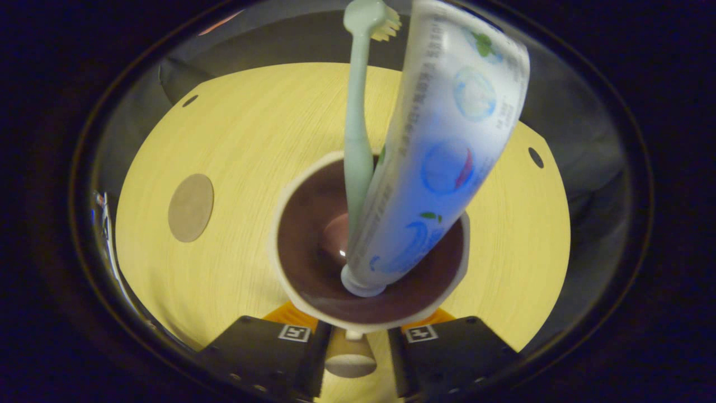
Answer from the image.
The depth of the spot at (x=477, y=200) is 192 millimetres.
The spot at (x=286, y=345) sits 52 millimetres from the camera.
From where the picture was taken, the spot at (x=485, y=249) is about 179 millimetres away.
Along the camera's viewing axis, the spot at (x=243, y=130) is 195 millimetres out.
